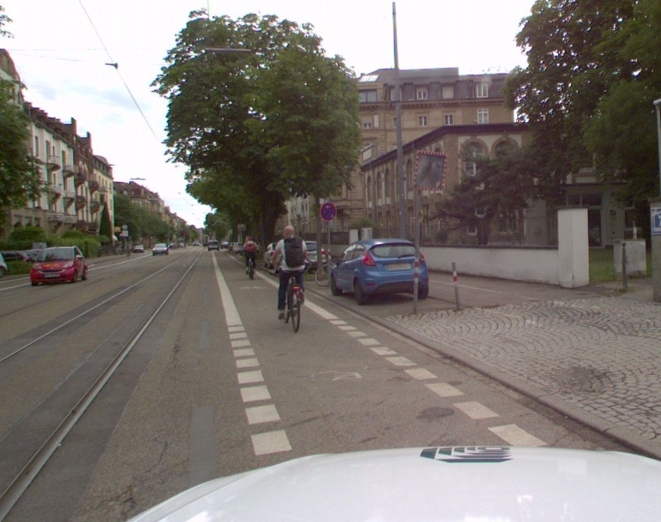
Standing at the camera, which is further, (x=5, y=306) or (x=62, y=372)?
(x=5, y=306)

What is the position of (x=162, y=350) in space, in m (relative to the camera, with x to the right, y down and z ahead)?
(-2.15, 1.20, 8.26)

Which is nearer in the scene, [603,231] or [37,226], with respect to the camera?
[603,231]

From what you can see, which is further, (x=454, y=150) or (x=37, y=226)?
(x=37, y=226)

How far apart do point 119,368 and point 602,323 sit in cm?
662

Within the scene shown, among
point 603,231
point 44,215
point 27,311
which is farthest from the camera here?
point 44,215

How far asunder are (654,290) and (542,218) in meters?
21.6

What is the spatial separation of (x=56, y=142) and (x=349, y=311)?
80.8m

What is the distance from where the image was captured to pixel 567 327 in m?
7.94

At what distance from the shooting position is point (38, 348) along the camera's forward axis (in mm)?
9255

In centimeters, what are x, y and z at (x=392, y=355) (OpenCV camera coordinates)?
(86, 121, 718)

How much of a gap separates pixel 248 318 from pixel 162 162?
114 ft

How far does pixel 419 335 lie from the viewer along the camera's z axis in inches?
333

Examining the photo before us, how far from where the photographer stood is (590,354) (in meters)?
6.38

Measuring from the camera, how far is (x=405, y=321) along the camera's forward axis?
9791 mm

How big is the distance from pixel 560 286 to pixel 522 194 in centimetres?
1347

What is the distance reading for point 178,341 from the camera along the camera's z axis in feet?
28.8

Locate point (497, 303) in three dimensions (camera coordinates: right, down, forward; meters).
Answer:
(3.39, 0.87, 10.57)

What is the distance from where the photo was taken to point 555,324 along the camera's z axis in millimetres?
8194

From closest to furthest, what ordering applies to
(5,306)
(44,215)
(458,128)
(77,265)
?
(5,306), (77,265), (458,128), (44,215)

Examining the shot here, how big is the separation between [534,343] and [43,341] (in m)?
7.57

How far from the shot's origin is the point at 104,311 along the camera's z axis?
45.3ft

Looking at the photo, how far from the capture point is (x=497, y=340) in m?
7.59
